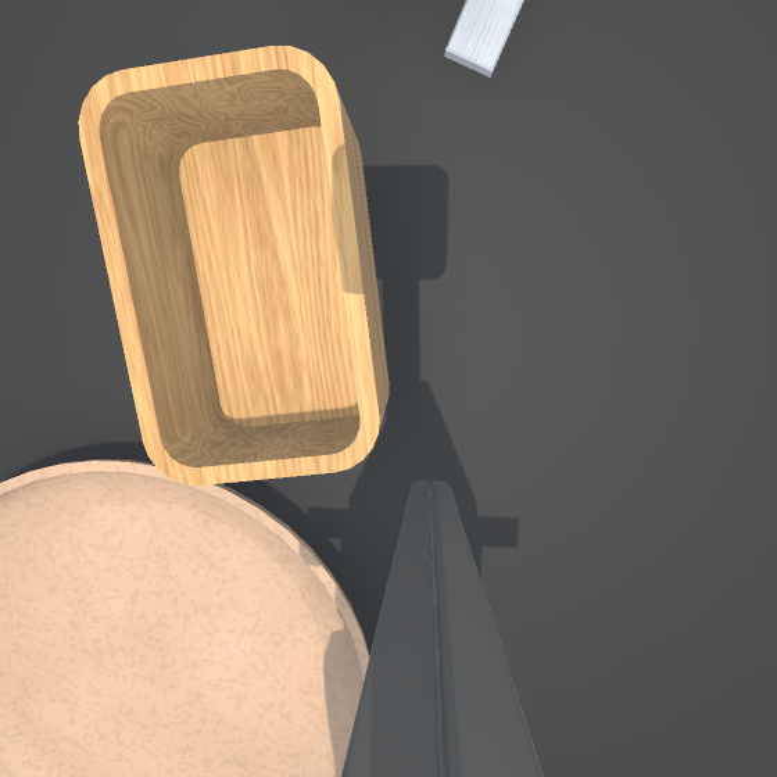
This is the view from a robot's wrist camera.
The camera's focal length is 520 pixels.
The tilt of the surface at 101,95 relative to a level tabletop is 0°.
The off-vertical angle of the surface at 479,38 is 90°.
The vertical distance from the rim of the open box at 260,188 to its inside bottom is 5 cm.
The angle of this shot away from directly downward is 11°.
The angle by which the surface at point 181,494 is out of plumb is 61°.
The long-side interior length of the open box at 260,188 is 12 cm.
